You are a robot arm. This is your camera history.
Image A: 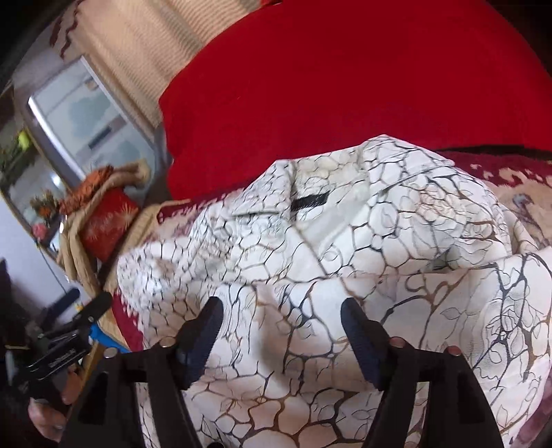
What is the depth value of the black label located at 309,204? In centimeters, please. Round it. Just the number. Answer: 30
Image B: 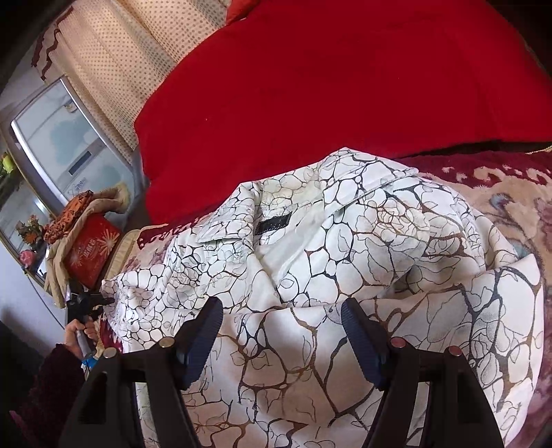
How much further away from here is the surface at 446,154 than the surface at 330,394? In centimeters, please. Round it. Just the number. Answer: 13
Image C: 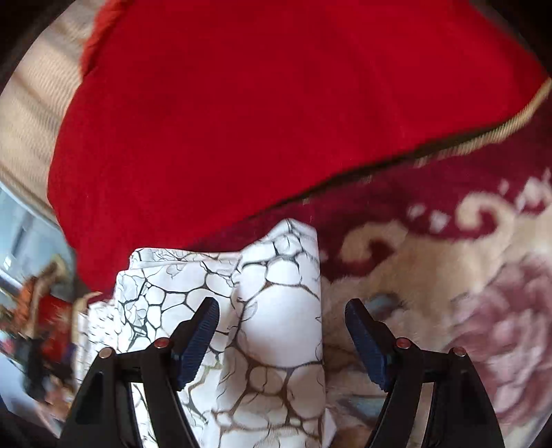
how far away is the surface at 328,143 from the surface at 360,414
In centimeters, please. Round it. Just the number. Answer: 22
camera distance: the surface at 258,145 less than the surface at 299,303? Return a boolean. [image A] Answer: false
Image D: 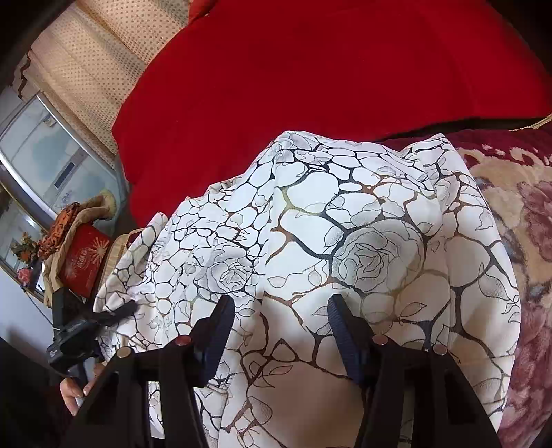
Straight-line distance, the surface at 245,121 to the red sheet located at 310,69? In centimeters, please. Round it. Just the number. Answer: 17
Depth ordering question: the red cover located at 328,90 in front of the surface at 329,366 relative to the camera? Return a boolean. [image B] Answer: false
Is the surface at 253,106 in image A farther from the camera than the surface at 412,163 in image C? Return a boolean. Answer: true
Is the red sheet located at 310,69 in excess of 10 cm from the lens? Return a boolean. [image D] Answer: true
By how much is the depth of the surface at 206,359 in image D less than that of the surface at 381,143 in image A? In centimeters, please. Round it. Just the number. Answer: 13
